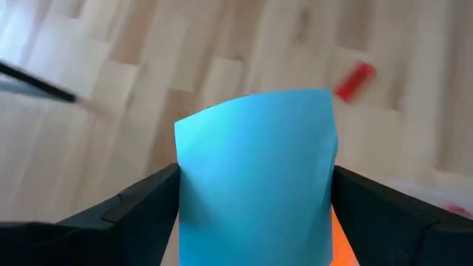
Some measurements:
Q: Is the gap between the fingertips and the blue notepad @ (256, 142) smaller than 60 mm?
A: Yes
